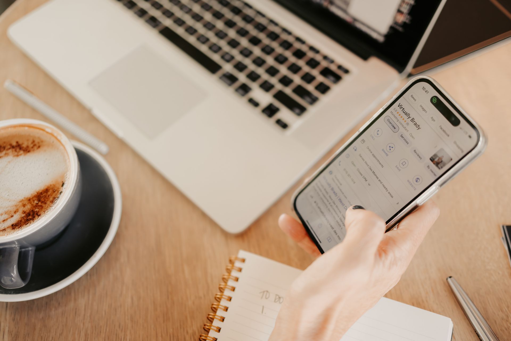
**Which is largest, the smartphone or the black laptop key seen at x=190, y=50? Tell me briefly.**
The smartphone wins.

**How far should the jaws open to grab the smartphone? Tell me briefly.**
Maybe 7.5 centimeters.

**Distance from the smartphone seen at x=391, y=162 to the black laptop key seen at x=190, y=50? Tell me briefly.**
I get 27.8 centimeters.

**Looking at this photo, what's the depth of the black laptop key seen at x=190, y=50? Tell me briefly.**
Somewhere near 47.4 centimeters.

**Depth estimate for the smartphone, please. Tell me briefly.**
It's roughly 31.3 centimeters from the lens.

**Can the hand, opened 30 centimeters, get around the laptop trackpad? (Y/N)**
Y

